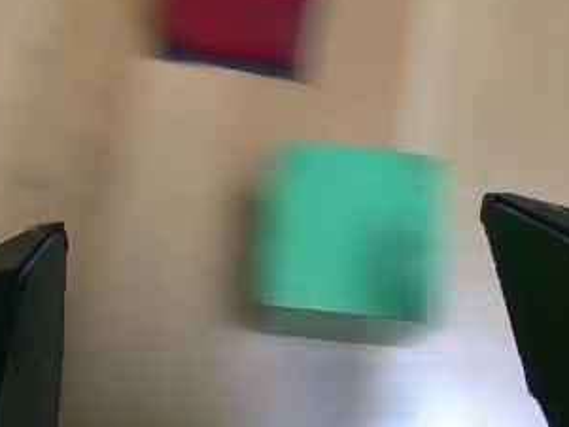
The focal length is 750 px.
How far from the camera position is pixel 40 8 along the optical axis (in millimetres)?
223

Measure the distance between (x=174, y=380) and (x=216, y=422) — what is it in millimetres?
15

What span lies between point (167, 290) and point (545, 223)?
0.11 meters

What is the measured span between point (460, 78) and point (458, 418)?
0.317 feet

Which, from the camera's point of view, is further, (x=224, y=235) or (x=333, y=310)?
(x=224, y=235)

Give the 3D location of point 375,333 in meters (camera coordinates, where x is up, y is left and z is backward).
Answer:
(-0.029, -0.021, -0.184)

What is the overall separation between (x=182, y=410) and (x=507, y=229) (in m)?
0.10

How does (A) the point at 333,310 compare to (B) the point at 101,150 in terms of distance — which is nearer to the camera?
(A) the point at 333,310

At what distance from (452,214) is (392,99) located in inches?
1.49

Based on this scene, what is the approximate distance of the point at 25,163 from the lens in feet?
0.68

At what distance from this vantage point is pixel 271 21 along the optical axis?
0.691ft

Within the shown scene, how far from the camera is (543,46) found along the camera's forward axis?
0.23 meters

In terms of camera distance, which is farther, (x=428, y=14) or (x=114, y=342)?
(x=428, y=14)

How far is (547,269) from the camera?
0.11m

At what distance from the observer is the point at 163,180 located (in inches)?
8.19

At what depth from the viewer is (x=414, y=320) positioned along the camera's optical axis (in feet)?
0.56

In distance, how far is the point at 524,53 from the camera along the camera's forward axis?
0.761ft

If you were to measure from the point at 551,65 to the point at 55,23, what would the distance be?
14.8 centimetres

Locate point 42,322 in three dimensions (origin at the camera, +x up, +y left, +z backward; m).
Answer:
(-0.015, 0.032, -0.097)

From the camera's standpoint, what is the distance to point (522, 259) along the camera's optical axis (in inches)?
4.48

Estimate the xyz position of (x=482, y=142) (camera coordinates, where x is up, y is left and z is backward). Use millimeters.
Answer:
(20, -55, -220)
